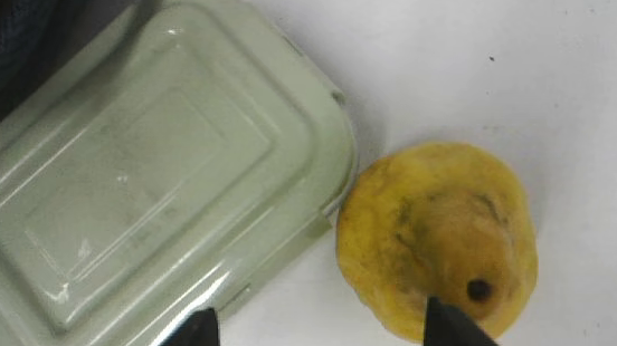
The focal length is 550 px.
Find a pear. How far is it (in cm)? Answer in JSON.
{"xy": [436, 232], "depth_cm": 15.4}
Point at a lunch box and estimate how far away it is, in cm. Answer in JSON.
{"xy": [146, 194], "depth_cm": 18.0}
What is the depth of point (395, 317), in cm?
17.1
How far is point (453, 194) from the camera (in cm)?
16.8
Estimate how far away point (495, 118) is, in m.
0.234
